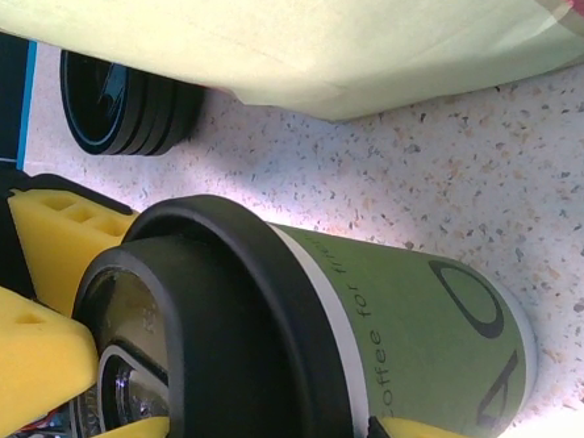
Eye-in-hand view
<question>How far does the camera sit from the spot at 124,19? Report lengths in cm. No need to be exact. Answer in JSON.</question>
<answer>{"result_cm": 11}</answer>
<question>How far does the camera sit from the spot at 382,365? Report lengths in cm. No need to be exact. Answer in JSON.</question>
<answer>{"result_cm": 10}</answer>
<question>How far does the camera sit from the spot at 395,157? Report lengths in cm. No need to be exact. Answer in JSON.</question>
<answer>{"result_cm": 21}</answer>
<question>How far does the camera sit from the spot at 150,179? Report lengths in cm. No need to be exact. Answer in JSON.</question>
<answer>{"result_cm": 36}</answer>
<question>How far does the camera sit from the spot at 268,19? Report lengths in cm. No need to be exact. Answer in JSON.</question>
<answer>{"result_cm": 12}</answer>
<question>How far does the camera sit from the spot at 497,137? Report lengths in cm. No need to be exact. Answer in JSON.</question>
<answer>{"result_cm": 18}</answer>
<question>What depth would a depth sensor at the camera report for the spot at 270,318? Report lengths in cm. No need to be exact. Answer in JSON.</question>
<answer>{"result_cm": 8}</answer>
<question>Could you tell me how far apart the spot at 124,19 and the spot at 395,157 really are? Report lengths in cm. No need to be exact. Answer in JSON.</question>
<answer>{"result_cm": 12}</answer>
